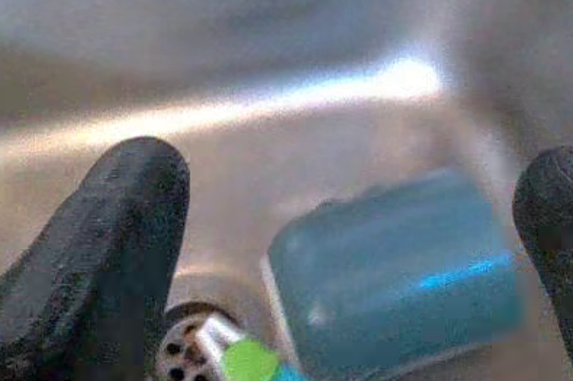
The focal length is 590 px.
gripper aperture needed for the cup at (401, 270)? (Unit: centimeters) Approximately 9.1 centimetres
How much distance separates the camera from the cup at (401, 270)? (Unit: centimeters) Approximately 21.7 centimetres
